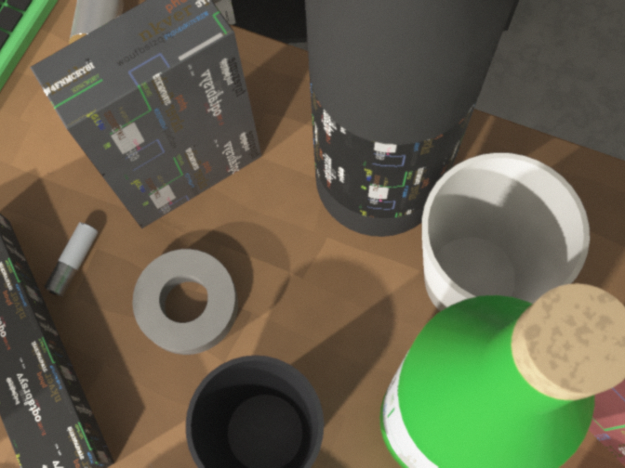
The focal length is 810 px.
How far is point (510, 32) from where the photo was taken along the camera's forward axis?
1.579 meters

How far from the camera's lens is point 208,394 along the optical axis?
0.456m

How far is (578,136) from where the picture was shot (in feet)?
4.958

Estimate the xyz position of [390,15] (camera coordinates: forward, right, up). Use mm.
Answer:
(310, 29, 83)

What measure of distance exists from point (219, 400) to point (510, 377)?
0.260 m

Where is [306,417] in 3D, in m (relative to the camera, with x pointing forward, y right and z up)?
(0.481, -0.004, -0.109)

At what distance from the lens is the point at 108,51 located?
406mm

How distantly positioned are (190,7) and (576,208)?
22.8 cm

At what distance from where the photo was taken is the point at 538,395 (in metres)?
0.243

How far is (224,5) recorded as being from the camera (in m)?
1.512

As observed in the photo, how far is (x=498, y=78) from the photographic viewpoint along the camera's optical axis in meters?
1.551

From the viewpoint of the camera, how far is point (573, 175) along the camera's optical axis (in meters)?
0.556

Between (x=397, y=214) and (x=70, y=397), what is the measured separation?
22.9 cm

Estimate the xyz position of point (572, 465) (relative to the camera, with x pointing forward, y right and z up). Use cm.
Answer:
(50.1, 15.8, -14.1)

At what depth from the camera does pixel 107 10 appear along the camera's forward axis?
22.49 inches

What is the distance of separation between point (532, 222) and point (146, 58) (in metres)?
0.243

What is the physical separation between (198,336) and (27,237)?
5.78 inches
